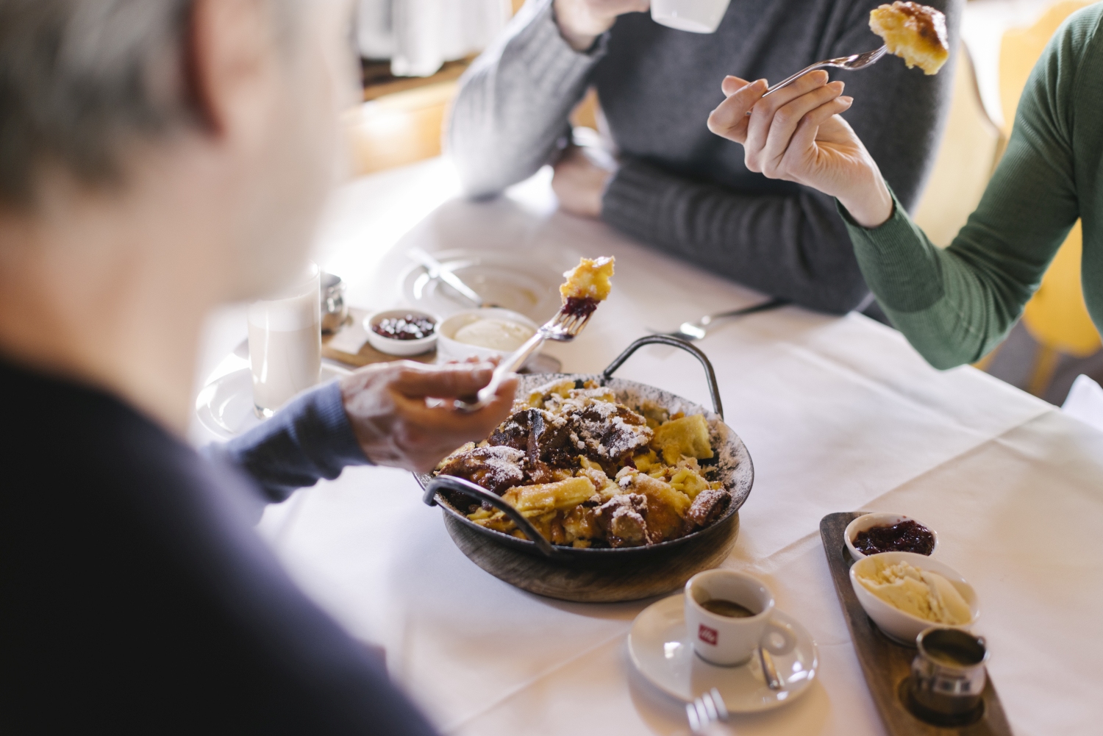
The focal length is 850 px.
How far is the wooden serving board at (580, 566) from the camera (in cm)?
93.2
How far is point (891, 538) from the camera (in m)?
0.995
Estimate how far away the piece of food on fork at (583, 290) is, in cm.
115.3
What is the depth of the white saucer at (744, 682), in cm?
80.7
